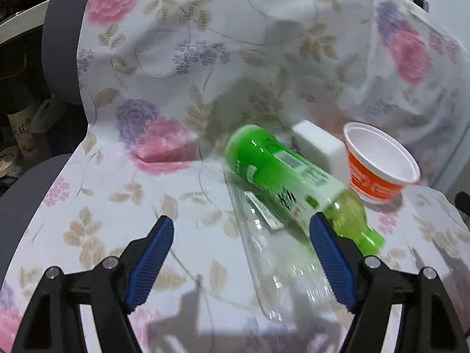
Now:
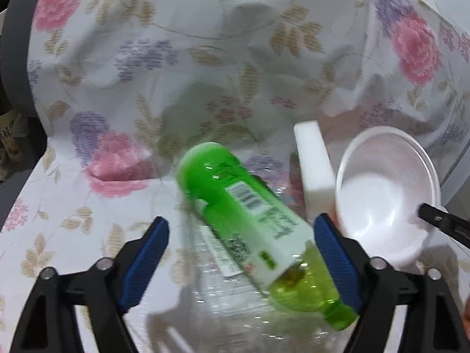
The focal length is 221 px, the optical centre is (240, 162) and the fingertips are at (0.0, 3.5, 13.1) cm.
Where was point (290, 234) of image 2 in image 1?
[326, 183]
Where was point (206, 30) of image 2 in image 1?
[252, 38]
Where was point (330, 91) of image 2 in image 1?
[342, 89]
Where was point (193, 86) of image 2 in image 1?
[240, 81]
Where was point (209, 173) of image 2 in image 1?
[255, 147]
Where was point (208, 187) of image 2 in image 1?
[257, 156]
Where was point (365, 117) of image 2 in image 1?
[370, 111]
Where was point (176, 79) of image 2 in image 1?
[227, 74]
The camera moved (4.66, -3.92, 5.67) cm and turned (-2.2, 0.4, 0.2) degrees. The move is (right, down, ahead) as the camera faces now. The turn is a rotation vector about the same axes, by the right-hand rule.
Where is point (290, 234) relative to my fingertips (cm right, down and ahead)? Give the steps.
In image 1: (326, 183)
Lens distortion: small
Without the rotation = (326, 183) rotated by (2.2, -0.4, -0.2) degrees = (324, 174)
Parallax in y = 174 - 234 = -60 px
Pixels from centre = 174 - 162 = 12 px
Depth = (focal length × move down - pixels from centre × move ahead) / parallax = (221 × (-3.92) - 12 × 5.67) / (-60) = (-866.32 - 68.04) / (-60) = -934.36 / (-60) = 15.6 cm
Right of the camera ≈ 3.7 cm
Down from the camera ≈ 5.3 cm
From the fingertips = (right, down, depth) - fingertips = (3.7, 5.3, 15.6) - (0.0, 3.5, 13.1) = (3.7, 1.8, 2.5) cm
Between the fingers? no
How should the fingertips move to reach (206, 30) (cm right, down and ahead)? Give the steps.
In image 1: (252, 38)
Lens distortion: too large to triangulate
Depth by eye ≈ 18.7 cm
Right of the camera ≈ -3.4 cm
Down from the camera ≈ -13.0 cm
From the fingertips = (right, down, depth) - fingertips = (-3.4, -13.0, 18.7) - (0.0, 3.5, 13.1) = (-3.4, -16.5, 5.6) cm
Between the fingers? no
